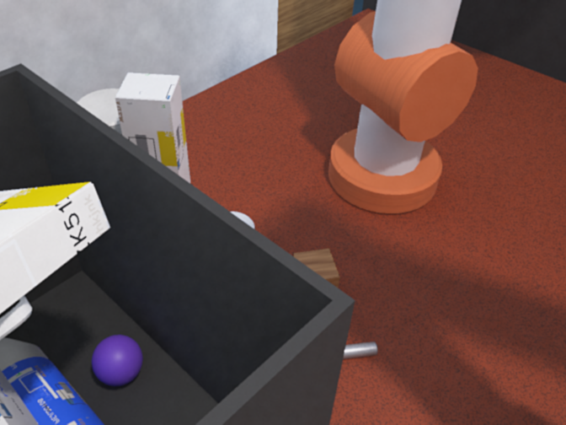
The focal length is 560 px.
Prompt: Tell me how far into the scene the spot at pixel (157, 175) sits, measured from the camera. Measure in inches. Just the number.
Response: 12

Prompt: What is the depth separation between the spot at pixel (351, 34) and the spot at pixel (194, 76), the farther of the two, in inches? Just the number.
Response: 21

Prompt: Given 41 inches, is the spot at pixel (33, 314) nearer the camera than that?
Response: yes

